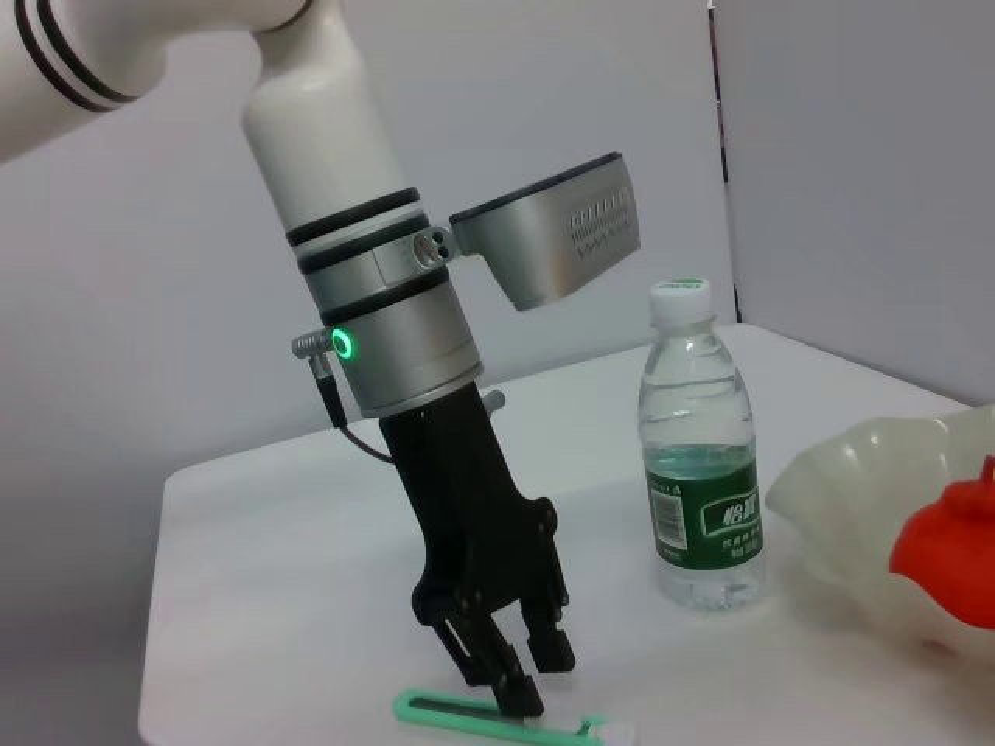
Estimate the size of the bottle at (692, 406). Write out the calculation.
Actual size ≈ 18.0 cm
Edge pixels: (676, 280), (720, 609)
Size in pixels = √((720 - 676)² + (609 - 280)²) = 332 px
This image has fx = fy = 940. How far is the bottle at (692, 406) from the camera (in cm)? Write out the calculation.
Distance from the camera = focal length · actual size / size in pixels = 940 · 18.0 / 332 = 51.0 cm
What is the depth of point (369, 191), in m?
0.38
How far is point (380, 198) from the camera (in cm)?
38.3
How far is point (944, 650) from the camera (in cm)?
45.5
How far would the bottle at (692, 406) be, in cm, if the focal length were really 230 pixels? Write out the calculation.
Distance from the camera = focal length · actual size / size in pixels = 230 · 18.0 / 332 = 12.5 cm
